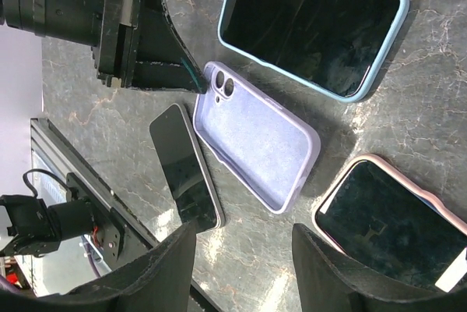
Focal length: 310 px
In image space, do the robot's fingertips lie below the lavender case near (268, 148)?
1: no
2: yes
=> 2
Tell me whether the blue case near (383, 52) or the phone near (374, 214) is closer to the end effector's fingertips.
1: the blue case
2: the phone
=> 2
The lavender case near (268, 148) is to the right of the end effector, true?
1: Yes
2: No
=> 1
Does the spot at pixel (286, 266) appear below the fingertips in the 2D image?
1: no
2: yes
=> 2
